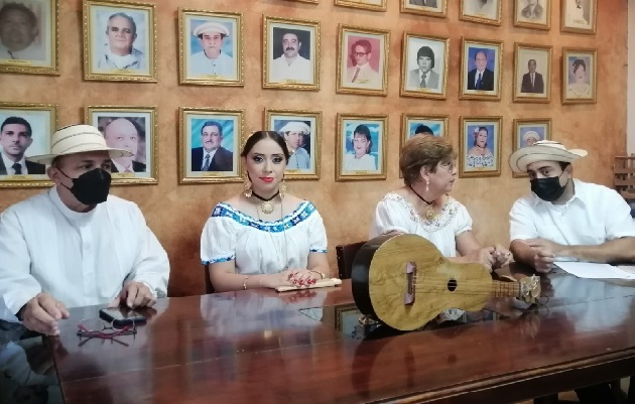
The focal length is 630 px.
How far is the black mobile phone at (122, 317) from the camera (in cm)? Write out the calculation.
Edges: (99, 316), (145, 316)
Physical span across the view: about 15.6 cm
Span in pixels = 145 - 99 = 46 px
Distance = focal length * physical span / span in pixels = 630 * 15.6 / 46 = 213.7 cm
